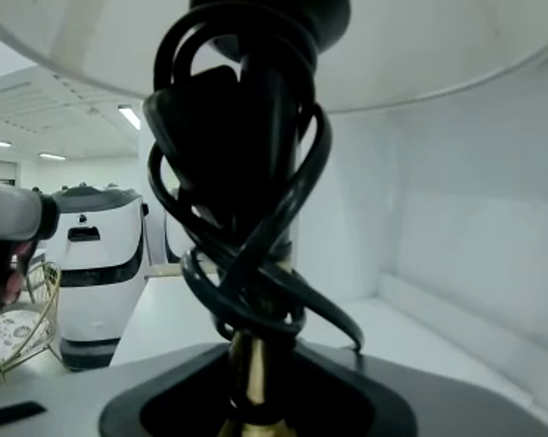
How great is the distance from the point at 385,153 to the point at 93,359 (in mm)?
1537

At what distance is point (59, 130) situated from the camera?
301.8 centimetres

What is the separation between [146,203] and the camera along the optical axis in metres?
1.44

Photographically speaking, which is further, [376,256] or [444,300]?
[376,256]

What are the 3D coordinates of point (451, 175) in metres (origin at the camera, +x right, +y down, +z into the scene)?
(0.337, -0.084, 0.367)

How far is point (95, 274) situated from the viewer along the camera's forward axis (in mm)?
899

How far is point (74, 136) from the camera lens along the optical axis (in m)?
3.39

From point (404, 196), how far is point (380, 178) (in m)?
0.07

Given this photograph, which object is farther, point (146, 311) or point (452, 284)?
point (146, 311)

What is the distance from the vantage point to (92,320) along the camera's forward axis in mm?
884

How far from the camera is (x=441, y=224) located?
389mm

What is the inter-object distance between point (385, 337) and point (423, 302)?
114mm

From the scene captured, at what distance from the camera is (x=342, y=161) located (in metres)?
0.43

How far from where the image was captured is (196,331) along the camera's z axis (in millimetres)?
370

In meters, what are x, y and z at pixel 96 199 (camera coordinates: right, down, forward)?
(-0.877, -0.108, 0.914)

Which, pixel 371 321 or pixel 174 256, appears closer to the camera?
pixel 371 321

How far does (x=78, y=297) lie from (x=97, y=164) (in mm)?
5190
